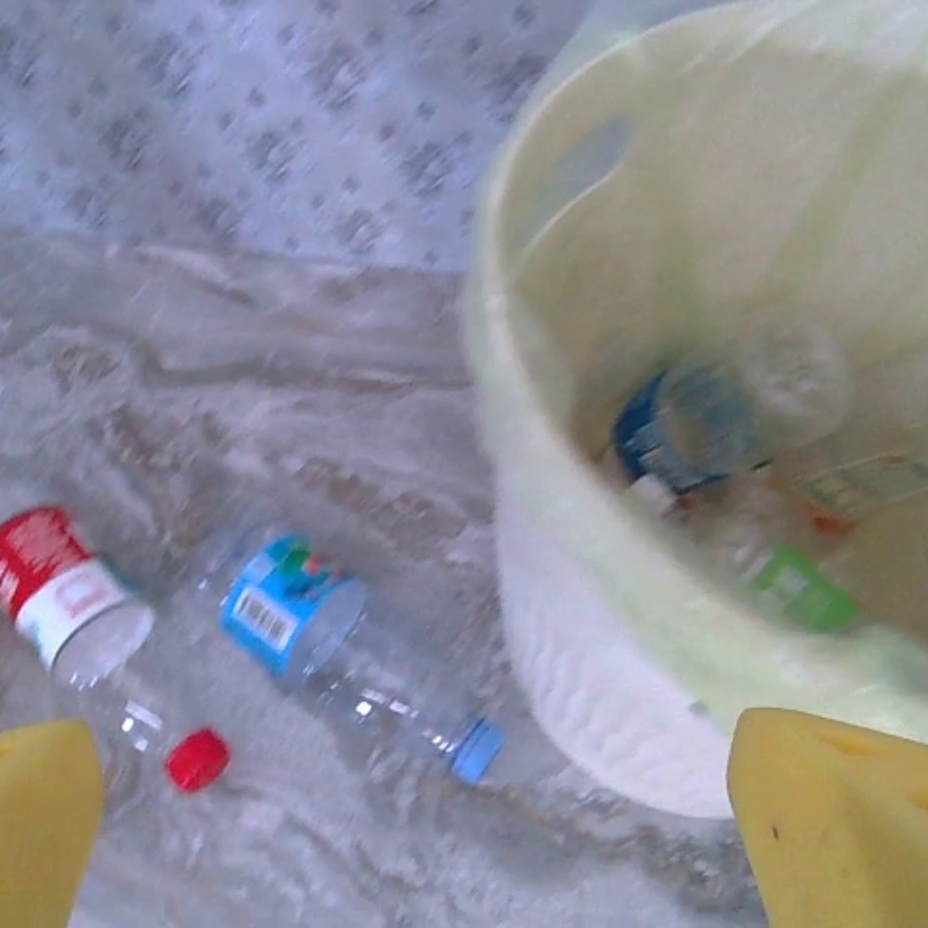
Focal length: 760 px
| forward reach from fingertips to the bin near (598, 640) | 113 millimeters |
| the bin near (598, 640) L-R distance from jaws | Right 57 millimeters |
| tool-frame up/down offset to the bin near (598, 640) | Down 73 millimeters |
